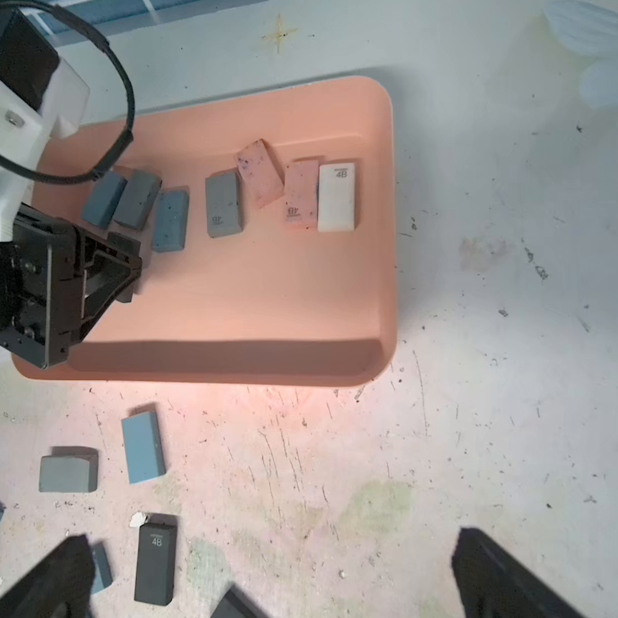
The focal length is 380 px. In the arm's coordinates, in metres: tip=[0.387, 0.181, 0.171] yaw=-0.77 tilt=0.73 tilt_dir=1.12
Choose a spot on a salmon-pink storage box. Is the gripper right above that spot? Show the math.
Salmon-pink storage box: pixel (271, 305)
Going straight down, the gripper lands at: (331, 471)
Gap right in the picture ~ -0.039 m
Gap up in the picture ~ 0.107 m
Picture right, in the arm's axes = (cos(yaw), sin(yaw)) = (cos(-0.77), sin(-0.77)) = (0.718, -0.696)
Picture up, in the arm's axes = (-sin(yaw), cos(yaw)) = (0.696, 0.718)
Move = gap right * picture right + gap up * picture up = -0.039 * (0.718, -0.696) + 0.107 * (0.696, 0.718) = (0.046, 0.104) m
Target = tip + move = (0.387, 0.181) + (0.046, 0.104) = (0.433, 0.285) m
Length of the move = sqrt(0.046**2 + 0.104**2) = 0.114 m
Lined up (within 0.02 m)? 0.114 >= 0.02, so no
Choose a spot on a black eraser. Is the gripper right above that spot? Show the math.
Black eraser: pixel (156, 554)
Going straight down, the gripper lands at: (331, 471)
Gap right in the picture ~ -0.119 m
Gap up in the picture ~ -0.054 m
Picture right, in the arm's axes = (cos(yaw), sin(yaw)) = (cos(-0.77), sin(-0.77)) = (0.718, -0.696)
Picture up, in the arm's axes = (-sin(yaw), cos(yaw)) = (0.696, 0.718)
Move = gap right * picture right + gap up * picture up = -0.119 * (0.718, -0.696) + (-0.054) * (0.696, 0.718) = (-0.123, 0.044) m
Target = tip + move = (0.387, 0.181) + (-0.123, 0.044) = (0.264, 0.225) m
Length of the move = sqrt((-0.123)**2 + 0.044**2) = 0.131 m
Lined up (within 0.02 m)? 0.131 >= 0.02, so no
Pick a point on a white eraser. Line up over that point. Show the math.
White eraser: pixel (334, 173)
Going straight down, the gripper lands at: (331, 471)
Gap right in the picture ~ 0.010 m
Gap up in the picture ~ 0.192 m
Picture right, in the arm's axes = (cos(yaw), sin(yaw)) = (cos(-0.77), sin(-0.77)) = (0.718, -0.696)
Picture up, in the arm's axes = (-sin(yaw), cos(yaw)) = (0.696, 0.718)
Move = gap right * picture right + gap up * picture up = 0.010 * (0.718, -0.696) + 0.192 * (0.696, 0.718) = (0.141, 0.131) m
Target = tip + move = (0.387, 0.181) + (0.141, 0.131) = (0.528, 0.312) m
Length of the move = sqrt(0.141**2 + 0.131**2) = 0.192 m
Lined up to begin with (within 0.02 m)? 0.192 >= 0.02, so no
